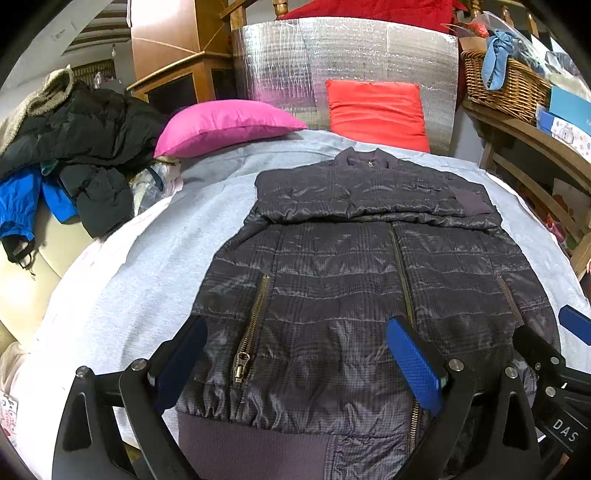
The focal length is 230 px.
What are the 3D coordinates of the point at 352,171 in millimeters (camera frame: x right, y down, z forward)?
(113, -162, 414)

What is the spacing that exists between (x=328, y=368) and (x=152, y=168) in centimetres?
68.5

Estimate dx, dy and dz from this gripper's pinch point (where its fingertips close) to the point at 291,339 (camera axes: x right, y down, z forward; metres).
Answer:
(-0.002, 0.049, 0.079)

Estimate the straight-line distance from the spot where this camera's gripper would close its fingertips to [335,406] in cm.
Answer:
10.3

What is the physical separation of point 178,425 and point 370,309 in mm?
231

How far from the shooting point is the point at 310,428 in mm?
146

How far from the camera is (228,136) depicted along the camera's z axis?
0.50 meters

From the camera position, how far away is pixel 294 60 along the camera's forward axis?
0.71 m

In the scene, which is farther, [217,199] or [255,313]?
[217,199]

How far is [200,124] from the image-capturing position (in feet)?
1.47

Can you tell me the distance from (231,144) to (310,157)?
0.22 metres

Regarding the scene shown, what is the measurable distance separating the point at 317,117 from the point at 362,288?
0.92 meters

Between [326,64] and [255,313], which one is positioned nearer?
[255,313]

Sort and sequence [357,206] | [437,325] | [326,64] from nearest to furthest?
[437,325]
[357,206]
[326,64]

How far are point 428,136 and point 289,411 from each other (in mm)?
1117

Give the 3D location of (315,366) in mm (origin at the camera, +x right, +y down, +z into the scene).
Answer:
(18, 101, 186)

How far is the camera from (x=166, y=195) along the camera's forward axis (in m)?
0.56

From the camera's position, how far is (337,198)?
349 millimetres

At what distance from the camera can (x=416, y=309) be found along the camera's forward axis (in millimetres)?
211

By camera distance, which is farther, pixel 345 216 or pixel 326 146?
pixel 326 146

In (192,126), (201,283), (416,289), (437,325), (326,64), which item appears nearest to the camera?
(437,325)

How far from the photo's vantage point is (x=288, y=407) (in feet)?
0.52

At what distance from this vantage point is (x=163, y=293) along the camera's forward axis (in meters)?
0.29

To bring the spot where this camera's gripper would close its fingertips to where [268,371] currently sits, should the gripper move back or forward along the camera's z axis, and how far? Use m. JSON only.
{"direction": "forward", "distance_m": 0.054}

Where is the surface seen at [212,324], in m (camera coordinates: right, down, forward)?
(-0.088, 0.076, 0.225)

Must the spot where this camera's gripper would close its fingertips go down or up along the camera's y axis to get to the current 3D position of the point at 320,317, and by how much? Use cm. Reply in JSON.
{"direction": "down", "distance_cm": 3.0}

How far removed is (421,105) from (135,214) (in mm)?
1090
